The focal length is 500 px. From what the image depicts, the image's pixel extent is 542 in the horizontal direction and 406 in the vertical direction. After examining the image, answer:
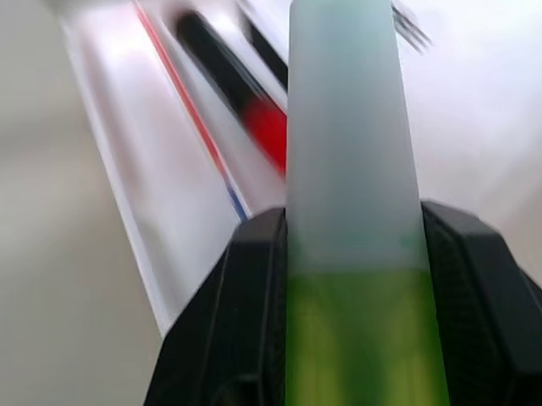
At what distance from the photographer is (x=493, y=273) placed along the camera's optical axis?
66 millimetres

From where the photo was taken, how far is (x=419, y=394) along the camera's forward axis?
7.2 cm

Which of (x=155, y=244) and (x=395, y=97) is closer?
(x=395, y=97)

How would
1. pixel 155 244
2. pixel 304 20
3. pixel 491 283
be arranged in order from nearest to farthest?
pixel 491 283
pixel 304 20
pixel 155 244

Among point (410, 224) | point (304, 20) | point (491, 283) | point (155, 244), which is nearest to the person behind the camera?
point (491, 283)

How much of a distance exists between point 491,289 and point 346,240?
1.09 inches

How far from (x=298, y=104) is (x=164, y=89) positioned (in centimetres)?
13.9

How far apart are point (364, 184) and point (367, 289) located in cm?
2.1

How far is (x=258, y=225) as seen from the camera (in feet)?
0.284

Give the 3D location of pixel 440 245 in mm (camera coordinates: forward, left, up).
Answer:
(78, -28, -7)

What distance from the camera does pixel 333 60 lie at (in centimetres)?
10.9

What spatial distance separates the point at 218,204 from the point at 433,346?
0.389ft

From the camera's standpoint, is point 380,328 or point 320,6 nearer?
point 380,328

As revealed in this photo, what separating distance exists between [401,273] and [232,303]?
0.031 metres

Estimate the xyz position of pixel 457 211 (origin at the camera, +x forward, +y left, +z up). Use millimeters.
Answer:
(86, -33, -2)

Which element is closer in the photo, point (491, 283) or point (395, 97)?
point (491, 283)

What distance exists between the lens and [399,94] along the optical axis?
0.338ft

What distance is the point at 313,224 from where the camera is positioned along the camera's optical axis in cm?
8.9

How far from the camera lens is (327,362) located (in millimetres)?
76

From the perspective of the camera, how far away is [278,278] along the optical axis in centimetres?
7.2

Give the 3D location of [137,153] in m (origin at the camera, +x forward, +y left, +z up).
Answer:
(0.205, 0.054, 0.020)

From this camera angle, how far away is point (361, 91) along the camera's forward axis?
103 mm

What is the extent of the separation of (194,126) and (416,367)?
16.0 centimetres
